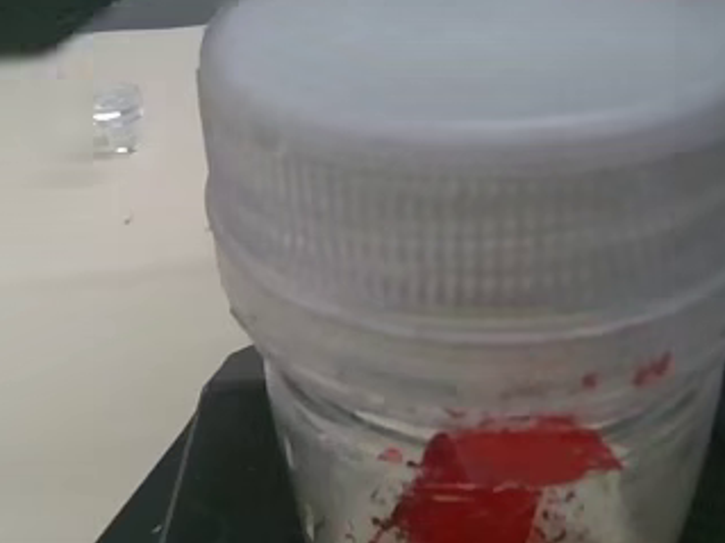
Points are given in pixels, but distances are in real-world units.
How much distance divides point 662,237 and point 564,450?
0.015 metres

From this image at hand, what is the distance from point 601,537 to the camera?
0.198 feet

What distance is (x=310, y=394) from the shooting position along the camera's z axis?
5.9cm

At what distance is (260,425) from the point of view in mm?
69

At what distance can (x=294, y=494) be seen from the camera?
0.066m

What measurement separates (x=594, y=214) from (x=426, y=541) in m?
0.025

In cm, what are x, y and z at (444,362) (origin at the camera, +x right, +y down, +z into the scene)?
(0.5, 0.5, 5.3)

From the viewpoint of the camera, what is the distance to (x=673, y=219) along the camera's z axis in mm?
51

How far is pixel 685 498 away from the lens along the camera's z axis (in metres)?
0.064

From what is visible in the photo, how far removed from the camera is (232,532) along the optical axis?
0.060 metres

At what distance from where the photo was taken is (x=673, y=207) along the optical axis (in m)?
0.051

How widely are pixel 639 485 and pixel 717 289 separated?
0.015 m

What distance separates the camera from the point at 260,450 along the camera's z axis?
6.7 centimetres

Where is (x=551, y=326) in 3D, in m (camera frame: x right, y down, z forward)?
(0.011, 0.003, 0.051)

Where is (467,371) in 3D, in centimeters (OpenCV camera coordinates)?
(0.6, 0.6, 5.3)
